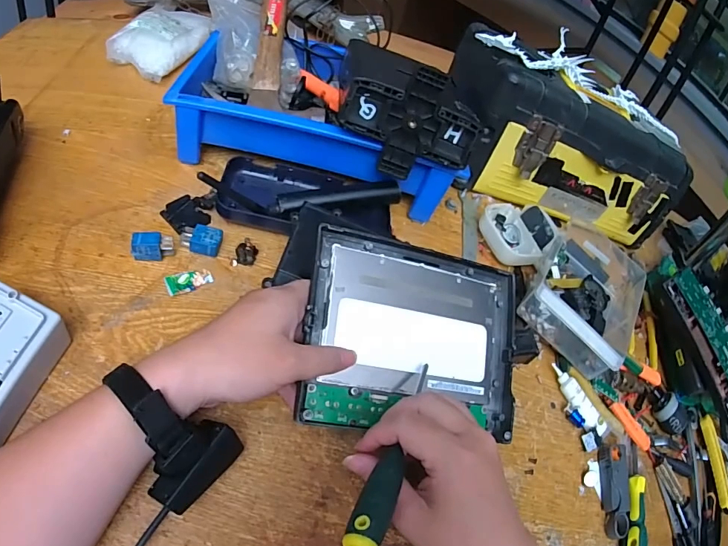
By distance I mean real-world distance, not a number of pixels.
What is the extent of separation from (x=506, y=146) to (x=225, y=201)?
0.322m

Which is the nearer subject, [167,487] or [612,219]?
[167,487]

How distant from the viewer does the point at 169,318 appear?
345mm

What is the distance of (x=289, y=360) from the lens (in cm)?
28.7

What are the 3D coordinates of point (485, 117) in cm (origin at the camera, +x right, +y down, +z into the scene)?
(14.4, -17.3, 48.5)

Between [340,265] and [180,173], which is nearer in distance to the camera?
[340,265]

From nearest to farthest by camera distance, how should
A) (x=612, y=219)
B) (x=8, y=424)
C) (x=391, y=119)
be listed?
1. (x=8, y=424)
2. (x=391, y=119)
3. (x=612, y=219)

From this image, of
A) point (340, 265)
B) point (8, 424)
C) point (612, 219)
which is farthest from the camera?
point (612, 219)

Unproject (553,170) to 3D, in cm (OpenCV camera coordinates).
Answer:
(24.0, -12.8, 52.5)

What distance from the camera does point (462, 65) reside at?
0.542 m

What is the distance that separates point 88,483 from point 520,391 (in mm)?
372

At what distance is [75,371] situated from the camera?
290 mm

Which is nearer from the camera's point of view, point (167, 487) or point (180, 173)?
point (167, 487)

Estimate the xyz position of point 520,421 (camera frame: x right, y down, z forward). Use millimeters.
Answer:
(152, 130, 393)

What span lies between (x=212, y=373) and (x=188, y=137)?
26.7cm

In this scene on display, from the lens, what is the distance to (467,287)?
394mm

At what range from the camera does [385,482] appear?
0.246 metres

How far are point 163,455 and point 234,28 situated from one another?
447mm

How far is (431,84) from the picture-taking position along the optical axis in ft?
1.230

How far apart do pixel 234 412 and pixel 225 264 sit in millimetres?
136

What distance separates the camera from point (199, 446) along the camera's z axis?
0.844 ft

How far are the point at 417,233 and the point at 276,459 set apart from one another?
0.282m

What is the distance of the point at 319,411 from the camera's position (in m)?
0.316
